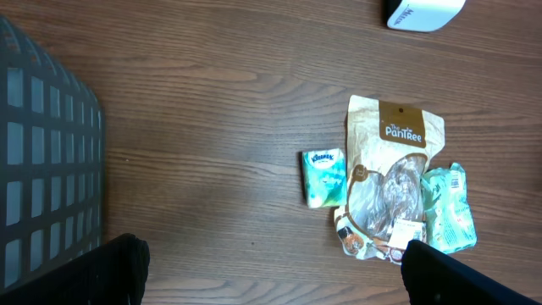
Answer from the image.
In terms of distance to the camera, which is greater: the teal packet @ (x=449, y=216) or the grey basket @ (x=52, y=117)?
The teal packet.
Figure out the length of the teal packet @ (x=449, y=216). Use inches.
About 4.6 inches.
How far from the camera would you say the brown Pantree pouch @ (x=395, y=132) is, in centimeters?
About 38.2 centimeters.
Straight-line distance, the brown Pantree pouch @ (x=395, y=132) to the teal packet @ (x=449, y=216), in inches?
About 5.7 inches.
